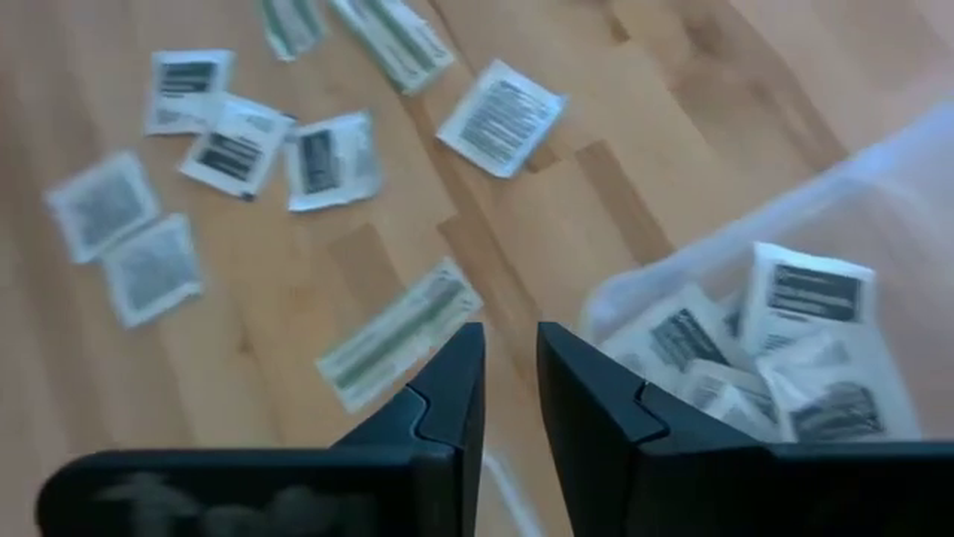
the square white packet at [105, 203] grip opening = 6.0 cm
the square white packet at [105, 203] distance from viewpoint = 28.8 cm
